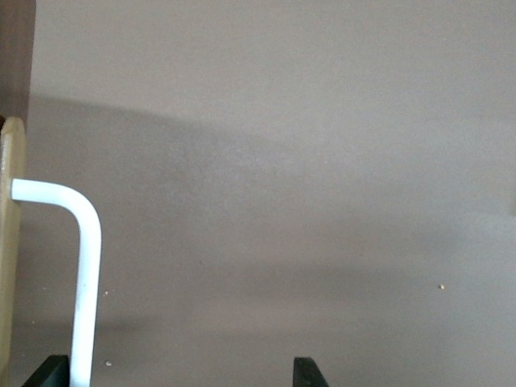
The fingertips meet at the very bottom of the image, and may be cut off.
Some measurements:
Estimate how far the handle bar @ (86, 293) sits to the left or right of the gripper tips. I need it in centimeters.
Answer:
left by 3.0
